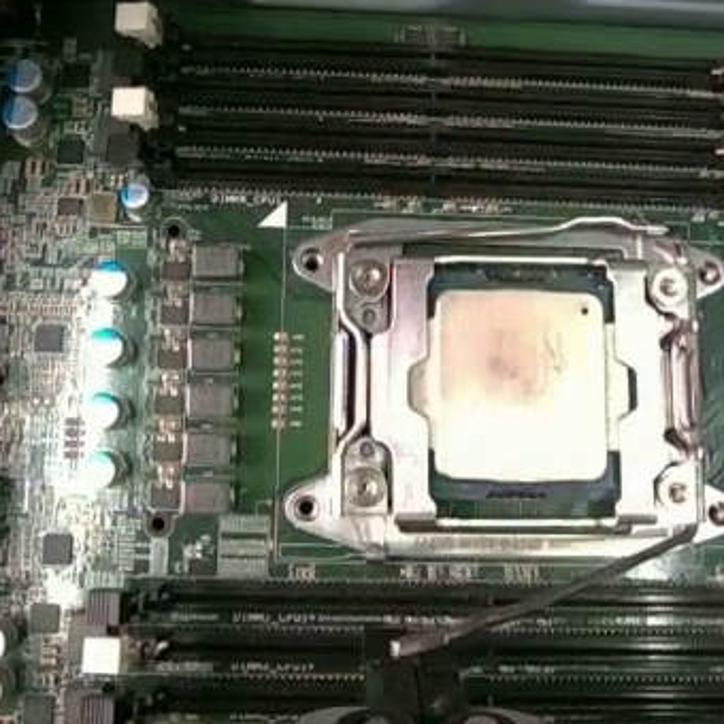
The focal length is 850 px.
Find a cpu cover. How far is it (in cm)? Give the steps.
Position in the image: (373, 360)
Edges: (333, 389), (697, 389)
Apparent size = 697 - 333 = 364 px
Actual size: about 8.2 cm
Depth = focal length * actual size / apparent size = 850 * 8.2 / 364 = 19.1 cm
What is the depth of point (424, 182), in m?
0.198
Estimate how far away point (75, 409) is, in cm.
18.7
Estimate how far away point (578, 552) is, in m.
0.187
